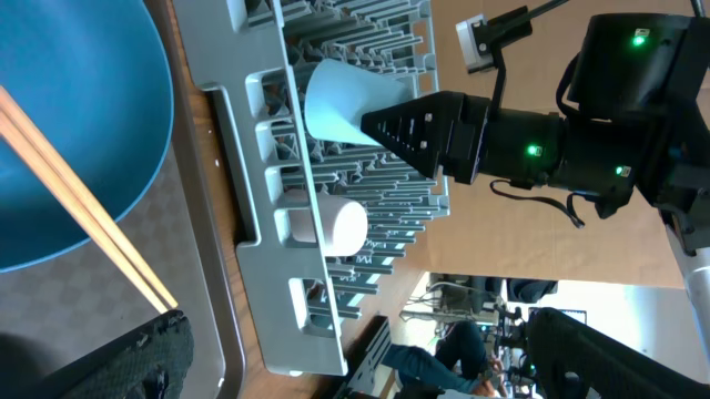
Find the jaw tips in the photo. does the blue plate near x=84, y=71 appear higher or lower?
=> The blue plate near x=84, y=71 is higher in the photo.
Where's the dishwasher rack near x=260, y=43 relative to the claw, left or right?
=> Left for the dishwasher rack near x=260, y=43.
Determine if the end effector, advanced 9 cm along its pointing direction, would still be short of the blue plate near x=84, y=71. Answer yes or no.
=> Yes.
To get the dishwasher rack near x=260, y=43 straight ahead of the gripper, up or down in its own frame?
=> Shift up.
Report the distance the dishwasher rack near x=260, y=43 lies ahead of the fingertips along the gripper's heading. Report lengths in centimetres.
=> Roughly 24.1 cm ahead of the tips.
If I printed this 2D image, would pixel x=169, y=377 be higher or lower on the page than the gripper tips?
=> Pixel x=169, y=377 is lower in the 2D image.
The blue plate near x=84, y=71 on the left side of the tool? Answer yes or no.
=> Yes.
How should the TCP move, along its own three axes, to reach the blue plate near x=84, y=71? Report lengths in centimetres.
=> You'd move 17.9 cm to the left, 4.5 cm up and 17.7 cm forward.
